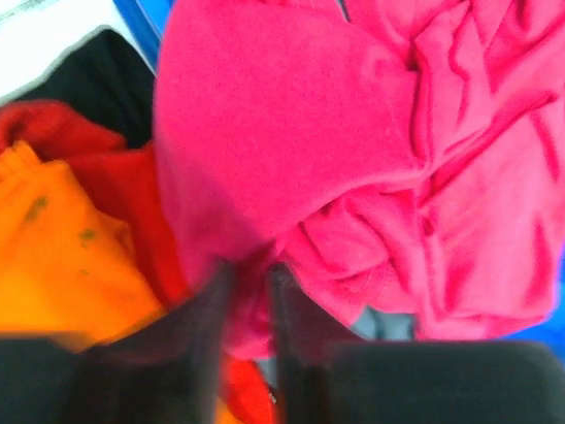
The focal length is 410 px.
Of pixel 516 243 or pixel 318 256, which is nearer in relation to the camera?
pixel 318 256

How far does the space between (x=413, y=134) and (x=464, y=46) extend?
45 mm

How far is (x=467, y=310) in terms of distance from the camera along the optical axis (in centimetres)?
17.9

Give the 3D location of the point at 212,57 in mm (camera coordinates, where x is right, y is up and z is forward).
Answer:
(-23, 52, 135)

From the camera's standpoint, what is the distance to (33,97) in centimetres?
17.2

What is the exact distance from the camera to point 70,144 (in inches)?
6.12

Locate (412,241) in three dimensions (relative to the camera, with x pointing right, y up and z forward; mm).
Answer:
(49, -11, 154)

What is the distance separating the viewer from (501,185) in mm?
177

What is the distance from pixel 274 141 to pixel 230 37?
3.8cm

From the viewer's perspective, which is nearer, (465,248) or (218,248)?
(218,248)

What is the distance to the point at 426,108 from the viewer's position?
0.153m

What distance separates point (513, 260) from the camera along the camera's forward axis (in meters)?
0.188

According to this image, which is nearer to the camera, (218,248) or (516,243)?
(218,248)

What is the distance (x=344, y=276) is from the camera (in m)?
0.150

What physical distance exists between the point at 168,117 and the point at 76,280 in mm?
70

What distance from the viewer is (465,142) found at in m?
0.167

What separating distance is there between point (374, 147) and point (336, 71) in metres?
0.029

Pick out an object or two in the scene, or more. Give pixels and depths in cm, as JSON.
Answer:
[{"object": "pink t-shirt", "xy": [372, 122], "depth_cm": 14.1}]
